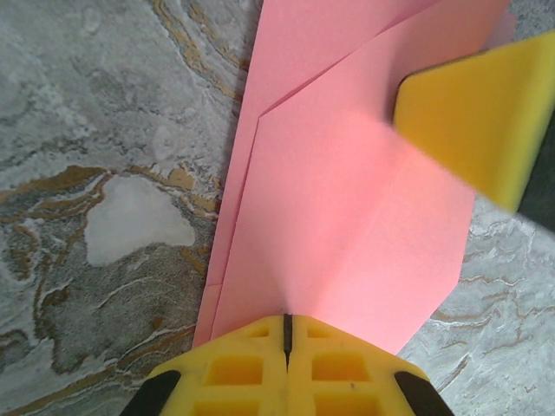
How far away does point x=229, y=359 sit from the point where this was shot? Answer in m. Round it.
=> 0.07
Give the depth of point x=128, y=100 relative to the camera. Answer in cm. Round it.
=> 6
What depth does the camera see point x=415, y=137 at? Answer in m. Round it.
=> 0.09
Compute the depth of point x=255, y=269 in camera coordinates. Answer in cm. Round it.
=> 9
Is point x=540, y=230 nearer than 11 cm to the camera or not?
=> Nope
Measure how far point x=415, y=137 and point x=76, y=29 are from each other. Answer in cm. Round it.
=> 8
